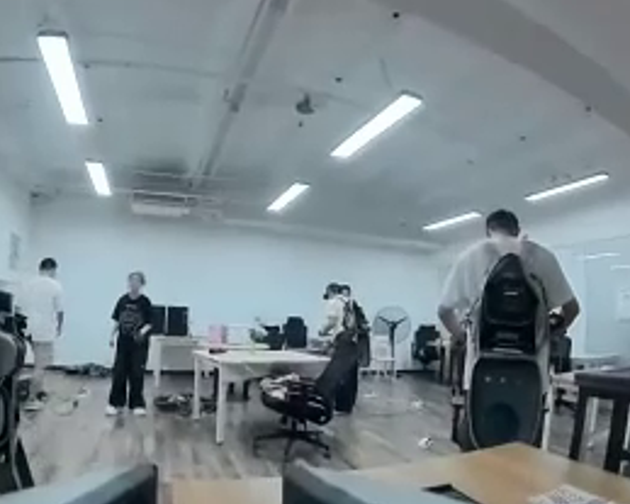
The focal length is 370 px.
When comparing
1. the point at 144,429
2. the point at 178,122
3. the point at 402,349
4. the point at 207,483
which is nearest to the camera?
the point at 207,483

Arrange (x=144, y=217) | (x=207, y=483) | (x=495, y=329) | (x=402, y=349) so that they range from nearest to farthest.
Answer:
1. (x=207, y=483)
2. (x=495, y=329)
3. (x=144, y=217)
4. (x=402, y=349)

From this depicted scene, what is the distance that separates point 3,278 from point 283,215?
4635 millimetres

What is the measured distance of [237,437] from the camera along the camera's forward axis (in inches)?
121.64

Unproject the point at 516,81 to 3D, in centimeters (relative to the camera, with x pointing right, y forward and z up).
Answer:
(227.3, 387.2, 186.9)

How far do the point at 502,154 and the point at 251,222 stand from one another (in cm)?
413.1

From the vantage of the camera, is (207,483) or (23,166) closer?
(207,483)

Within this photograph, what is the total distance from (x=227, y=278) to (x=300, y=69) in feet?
11.552

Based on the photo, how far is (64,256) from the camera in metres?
4.992

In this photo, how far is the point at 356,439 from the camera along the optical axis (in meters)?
3.311

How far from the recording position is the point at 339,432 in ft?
11.450

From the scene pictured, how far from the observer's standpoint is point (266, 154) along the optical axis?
528.6 centimetres

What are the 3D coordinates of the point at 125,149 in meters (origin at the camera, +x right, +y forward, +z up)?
(-2.522, 4.518, 1.467)

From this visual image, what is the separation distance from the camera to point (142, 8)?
237.4cm

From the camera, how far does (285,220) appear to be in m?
6.459

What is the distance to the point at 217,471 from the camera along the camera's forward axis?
231.1 centimetres

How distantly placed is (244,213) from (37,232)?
3.515 m

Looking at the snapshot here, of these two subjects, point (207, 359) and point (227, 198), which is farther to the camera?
point (227, 198)

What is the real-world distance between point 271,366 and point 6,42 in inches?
148.47

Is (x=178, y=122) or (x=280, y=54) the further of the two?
(x=178, y=122)

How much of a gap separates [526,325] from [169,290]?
16.726 ft

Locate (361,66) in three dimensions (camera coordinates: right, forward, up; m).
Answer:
(0.515, 3.632, 1.854)

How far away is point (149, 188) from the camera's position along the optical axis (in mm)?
5440
